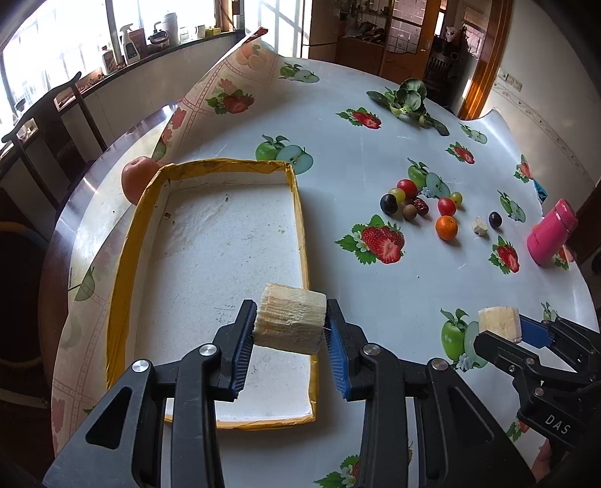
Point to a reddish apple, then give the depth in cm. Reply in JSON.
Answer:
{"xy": [135, 180], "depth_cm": 25.9}

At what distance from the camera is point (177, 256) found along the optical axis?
0.25 metres

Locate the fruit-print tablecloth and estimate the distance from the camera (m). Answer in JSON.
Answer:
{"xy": [225, 94], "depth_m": 0.374}

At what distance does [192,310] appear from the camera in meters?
0.22

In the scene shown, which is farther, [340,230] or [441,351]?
[340,230]

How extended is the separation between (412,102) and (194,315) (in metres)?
0.58

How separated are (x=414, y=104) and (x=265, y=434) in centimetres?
63.0

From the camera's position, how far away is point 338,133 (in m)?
0.36

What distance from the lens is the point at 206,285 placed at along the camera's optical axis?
0.23 metres

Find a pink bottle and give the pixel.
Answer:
(550, 233)

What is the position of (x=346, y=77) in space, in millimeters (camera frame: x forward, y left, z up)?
(431, -137, 400)

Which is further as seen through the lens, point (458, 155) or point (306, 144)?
point (458, 155)

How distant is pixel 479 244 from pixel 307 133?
338mm

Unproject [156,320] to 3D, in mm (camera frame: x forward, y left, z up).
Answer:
(208, 141, -79)

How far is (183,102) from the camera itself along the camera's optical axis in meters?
0.32

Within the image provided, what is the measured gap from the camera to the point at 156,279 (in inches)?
9.17

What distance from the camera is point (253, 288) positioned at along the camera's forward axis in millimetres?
234

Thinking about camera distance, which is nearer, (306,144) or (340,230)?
(340,230)

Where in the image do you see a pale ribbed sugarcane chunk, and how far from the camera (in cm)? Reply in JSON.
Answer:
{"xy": [291, 327], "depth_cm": 9.5}

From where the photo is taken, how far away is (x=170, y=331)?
20.4 cm

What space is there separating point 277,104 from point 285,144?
0.11 metres

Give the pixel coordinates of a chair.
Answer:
(49, 124)
